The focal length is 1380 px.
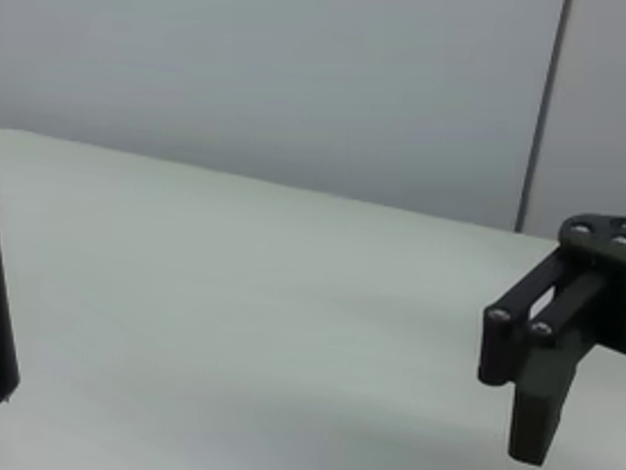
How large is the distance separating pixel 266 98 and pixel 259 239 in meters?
0.182

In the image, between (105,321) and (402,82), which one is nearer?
(105,321)

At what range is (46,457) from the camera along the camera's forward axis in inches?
19.13

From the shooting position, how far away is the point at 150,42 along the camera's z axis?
93.0 centimetres

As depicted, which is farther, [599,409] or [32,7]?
[32,7]

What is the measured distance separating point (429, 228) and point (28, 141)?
277mm

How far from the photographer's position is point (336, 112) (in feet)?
3.039

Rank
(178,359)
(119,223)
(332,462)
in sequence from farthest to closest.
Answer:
(119,223) > (178,359) > (332,462)

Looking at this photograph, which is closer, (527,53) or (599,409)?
(599,409)

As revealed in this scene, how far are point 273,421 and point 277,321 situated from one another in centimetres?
11.5

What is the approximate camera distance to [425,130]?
0.922 m

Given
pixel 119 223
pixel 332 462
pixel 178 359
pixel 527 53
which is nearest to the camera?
pixel 332 462

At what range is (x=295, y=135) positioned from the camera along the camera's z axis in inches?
36.80

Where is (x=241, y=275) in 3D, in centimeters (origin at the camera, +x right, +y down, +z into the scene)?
(-3.6, 2.1, 70.9)

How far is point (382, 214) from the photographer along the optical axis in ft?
2.840

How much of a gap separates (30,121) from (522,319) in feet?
2.093

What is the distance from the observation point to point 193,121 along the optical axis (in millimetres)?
942

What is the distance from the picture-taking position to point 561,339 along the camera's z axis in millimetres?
379

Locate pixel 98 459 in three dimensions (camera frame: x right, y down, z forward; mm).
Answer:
(-77, 81, 490)

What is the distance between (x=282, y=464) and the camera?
51.0 centimetres

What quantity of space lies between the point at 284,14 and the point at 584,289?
1.819ft

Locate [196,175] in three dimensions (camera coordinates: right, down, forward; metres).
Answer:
(-0.075, -0.038, 0.887)

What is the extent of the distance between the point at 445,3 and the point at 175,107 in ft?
0.631
